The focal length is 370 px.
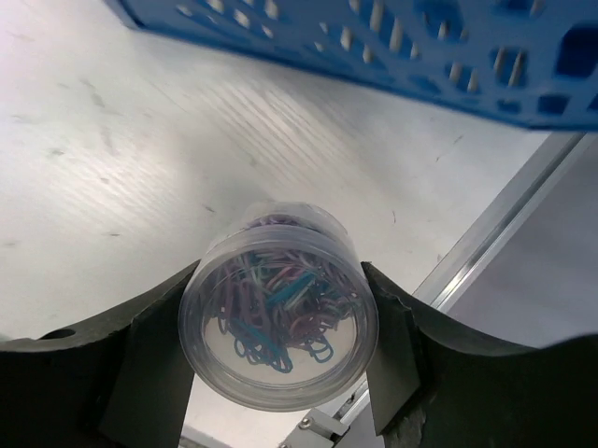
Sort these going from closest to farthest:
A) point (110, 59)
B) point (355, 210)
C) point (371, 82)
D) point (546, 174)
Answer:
1. point (110, 59)
2. point (371, 82)
3. point (355, 210)
4. point (546, 174)

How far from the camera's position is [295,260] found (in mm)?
104

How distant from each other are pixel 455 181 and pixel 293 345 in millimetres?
191

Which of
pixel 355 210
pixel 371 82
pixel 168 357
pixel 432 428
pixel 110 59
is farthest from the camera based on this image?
pixel 355 210

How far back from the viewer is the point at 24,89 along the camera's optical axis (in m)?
0.178

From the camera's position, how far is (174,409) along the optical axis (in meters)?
0.106

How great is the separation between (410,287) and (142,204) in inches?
7.41

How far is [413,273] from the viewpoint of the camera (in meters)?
0.263

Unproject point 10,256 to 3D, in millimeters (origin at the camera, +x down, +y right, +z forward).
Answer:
(15, -157, 196)

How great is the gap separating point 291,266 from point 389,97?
0.160 meters

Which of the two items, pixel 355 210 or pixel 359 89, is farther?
pixel 355 210

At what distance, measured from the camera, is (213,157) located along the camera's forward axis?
208 millimetres

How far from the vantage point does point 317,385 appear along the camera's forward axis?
0.360 ft

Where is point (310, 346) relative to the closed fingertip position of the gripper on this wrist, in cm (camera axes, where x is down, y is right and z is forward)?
(1.8, 1.0, -4.0)

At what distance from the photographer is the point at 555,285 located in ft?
0.856

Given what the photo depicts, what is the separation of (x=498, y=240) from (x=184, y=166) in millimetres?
246

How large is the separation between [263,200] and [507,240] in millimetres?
209

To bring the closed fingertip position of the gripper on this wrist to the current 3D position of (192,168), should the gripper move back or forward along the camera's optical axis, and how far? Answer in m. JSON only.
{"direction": "forward", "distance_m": 0.058}

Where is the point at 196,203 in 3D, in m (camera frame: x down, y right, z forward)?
(-0.015, -0.060, 0.213)

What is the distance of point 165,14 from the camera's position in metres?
0.160

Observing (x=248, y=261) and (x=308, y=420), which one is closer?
(x=248, y=261)

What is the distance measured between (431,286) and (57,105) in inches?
10.43

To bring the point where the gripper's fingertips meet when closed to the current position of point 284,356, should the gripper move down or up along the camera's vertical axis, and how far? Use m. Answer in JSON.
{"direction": "down", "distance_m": 0.021}

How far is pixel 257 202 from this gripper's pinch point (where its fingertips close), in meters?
0.081

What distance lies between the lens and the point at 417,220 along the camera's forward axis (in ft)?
0.824

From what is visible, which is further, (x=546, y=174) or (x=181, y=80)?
(x=546, y=174)

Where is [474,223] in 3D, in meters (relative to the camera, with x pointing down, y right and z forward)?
(-0.005, 0.133, 0.277)
